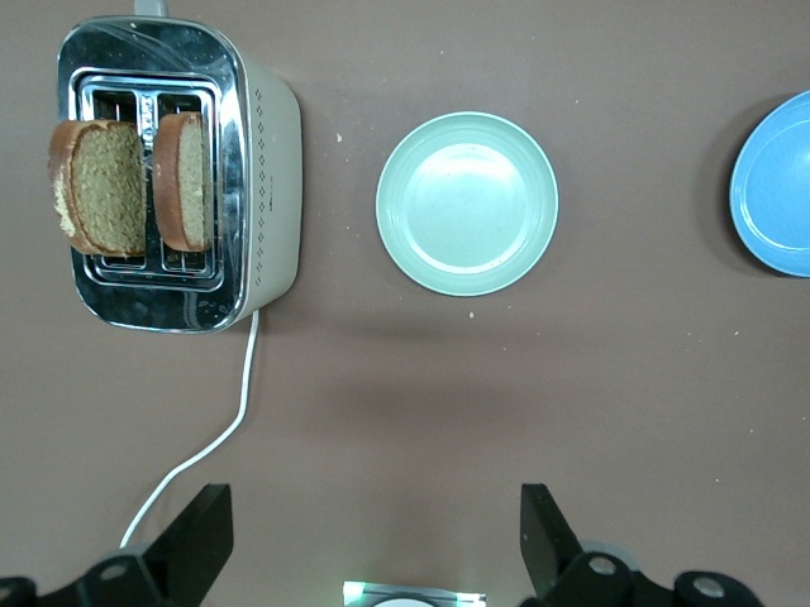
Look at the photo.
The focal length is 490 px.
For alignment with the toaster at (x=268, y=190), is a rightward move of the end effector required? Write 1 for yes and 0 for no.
0

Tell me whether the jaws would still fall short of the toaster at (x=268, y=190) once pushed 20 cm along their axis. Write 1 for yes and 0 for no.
1

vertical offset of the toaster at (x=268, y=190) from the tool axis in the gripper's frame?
14.4 cm up

